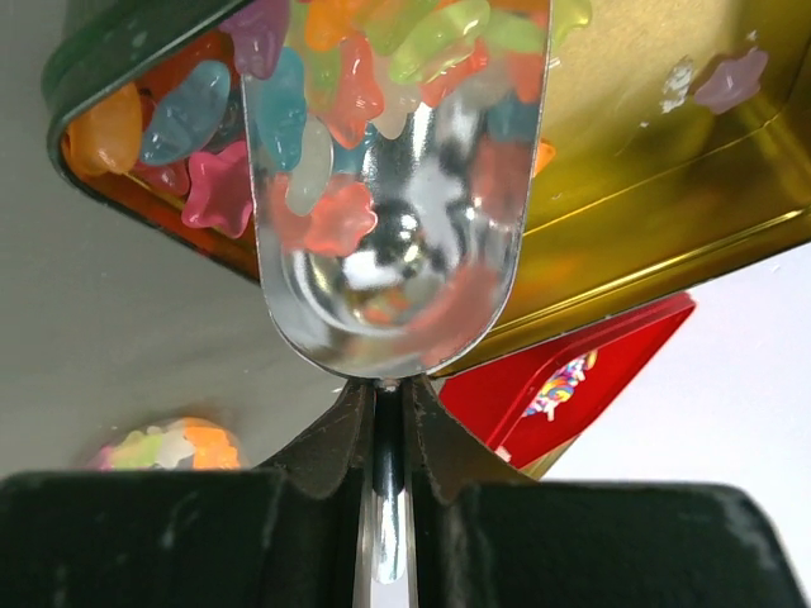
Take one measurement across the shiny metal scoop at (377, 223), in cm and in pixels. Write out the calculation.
True size ≈ 6.3 cm
Opposite edges: (256, 234), (525, 210)
Size in the image = √((525 - 256)² + (234 - 210)²) = 270 px
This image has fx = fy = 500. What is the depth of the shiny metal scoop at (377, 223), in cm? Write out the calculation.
Depth = focal length · true size / size in the image = 500 · 6.3 / 270 = 11.7 cm
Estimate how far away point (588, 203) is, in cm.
20.9
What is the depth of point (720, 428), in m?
0.506
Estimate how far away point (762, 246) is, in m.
0.181
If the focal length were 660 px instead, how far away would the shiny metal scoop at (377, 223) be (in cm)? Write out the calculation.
Depth = focal length · true size / size in the image = 660 · 6.3 / 270 = 15.4 cm
